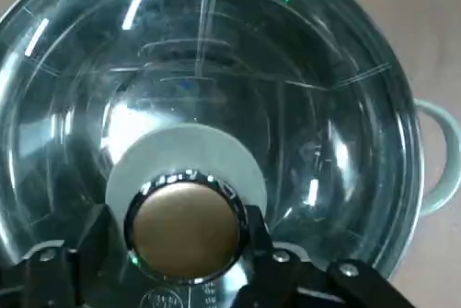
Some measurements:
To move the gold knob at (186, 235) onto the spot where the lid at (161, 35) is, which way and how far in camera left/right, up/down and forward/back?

left: 0.5in, up: 3.2in, forward: 2.1in

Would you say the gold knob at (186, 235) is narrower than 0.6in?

no

